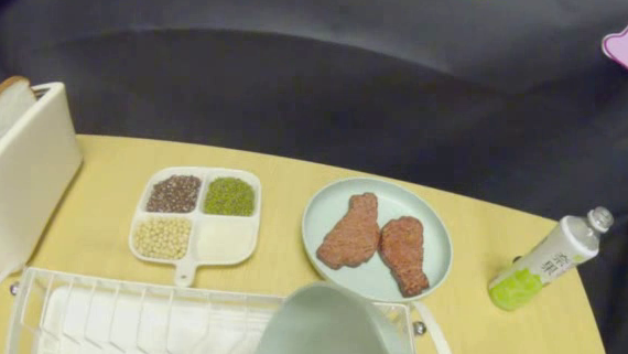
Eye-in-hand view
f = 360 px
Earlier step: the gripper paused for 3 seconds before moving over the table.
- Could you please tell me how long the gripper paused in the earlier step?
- 3 seconds
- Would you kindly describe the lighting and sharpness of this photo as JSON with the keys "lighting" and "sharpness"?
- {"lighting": "bright", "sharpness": "slightly soft"}
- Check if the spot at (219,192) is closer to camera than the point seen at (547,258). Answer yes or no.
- no
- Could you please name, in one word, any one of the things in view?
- Bottle
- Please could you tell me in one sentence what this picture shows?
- A light wooden table holds a divided white dish of beans or grains, a pale plate with two brown pieces of meat, a white and green bottle, and a white wire rack, with a dark cloth behind.
